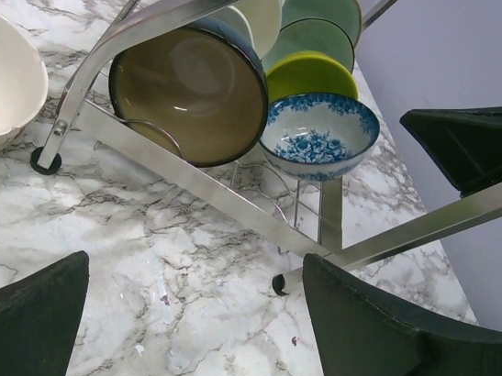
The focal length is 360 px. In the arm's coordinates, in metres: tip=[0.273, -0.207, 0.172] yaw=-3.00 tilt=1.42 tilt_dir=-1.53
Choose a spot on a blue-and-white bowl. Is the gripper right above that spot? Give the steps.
Blue-and-white bowl: pixel (319, 134)
Going straight down, the gripper lands at: (83, 330)
Offset right in the image ≈ 0.171 m
Offset up in the image ≈ 0.193 m
Image right, in the arm's axes = (cos(yaw), sin(yaw)) = (cos(-3.00), sin(-3.00)) = (-0.990, -0.141)
Image up, in the arm's axes = (-sin(yaw), cos(yaw)) = (0.141, -0.990)
Move = offset right × image right + offset up × image up = 0.171 × (-0.990, -0.141) + 0.193 × (0.141, -0.990) = (-0.142, -0.215) m
Goal = tip + move = (0.273, -0.207) + (-0.142, -0.215) = (0.131, -0.422) m
Length of the move = √((-0.142)² + (-0.215)²) = 0.258 m
Lined up (within 0.02 m)? 0.258 ≥ 0.02, so no
